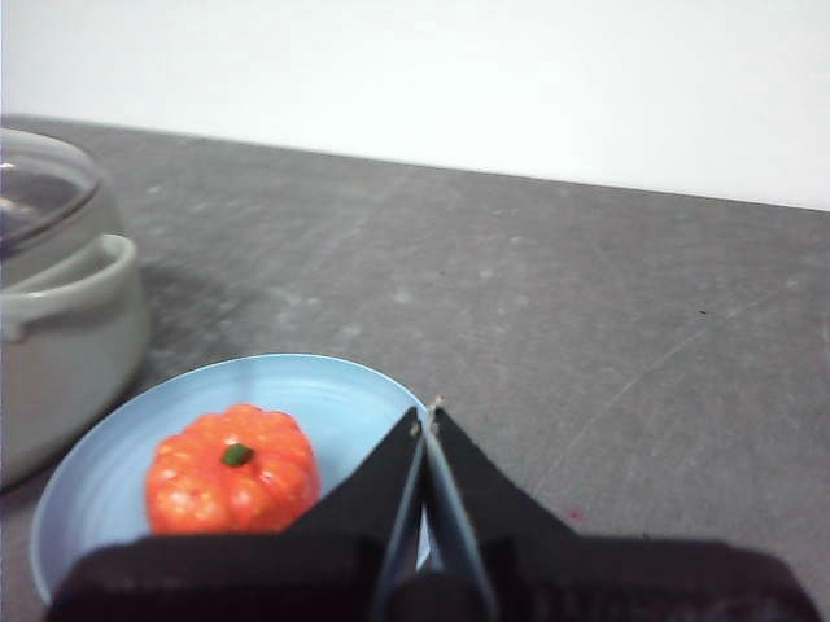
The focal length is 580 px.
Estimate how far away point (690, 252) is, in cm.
58.6
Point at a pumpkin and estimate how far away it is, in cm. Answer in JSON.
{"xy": [237, 472], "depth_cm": 26.1}
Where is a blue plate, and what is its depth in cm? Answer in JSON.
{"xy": [346, 404], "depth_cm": 37.1}
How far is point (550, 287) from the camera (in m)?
0.521
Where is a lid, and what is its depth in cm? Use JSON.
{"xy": [47, 175], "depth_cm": 39.0}
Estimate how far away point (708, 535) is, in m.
0.306
